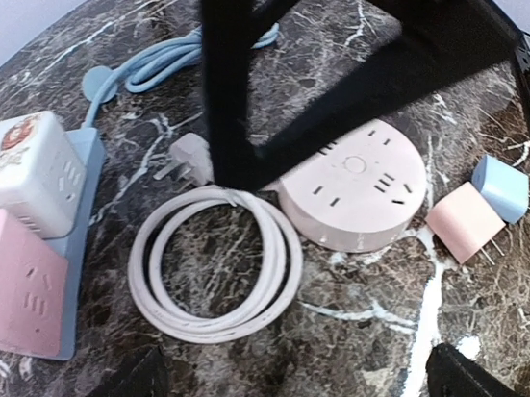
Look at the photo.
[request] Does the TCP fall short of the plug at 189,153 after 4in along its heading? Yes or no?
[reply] yes
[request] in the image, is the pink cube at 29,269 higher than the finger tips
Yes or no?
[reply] yes
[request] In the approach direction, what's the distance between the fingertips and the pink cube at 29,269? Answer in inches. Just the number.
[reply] 1.3
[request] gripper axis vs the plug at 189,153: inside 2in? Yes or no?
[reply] no
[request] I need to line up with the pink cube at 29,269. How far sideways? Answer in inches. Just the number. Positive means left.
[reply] +5.2
